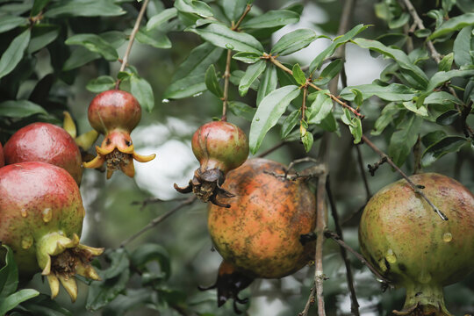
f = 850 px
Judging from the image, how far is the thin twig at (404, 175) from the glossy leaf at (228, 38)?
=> 15.1 cm
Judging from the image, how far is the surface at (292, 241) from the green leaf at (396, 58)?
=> 14.2 cm
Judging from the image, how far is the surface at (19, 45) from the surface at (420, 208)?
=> 31.2 cm
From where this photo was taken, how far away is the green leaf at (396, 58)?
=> 55.2 cm
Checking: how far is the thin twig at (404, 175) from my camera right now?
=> 55.9 cm
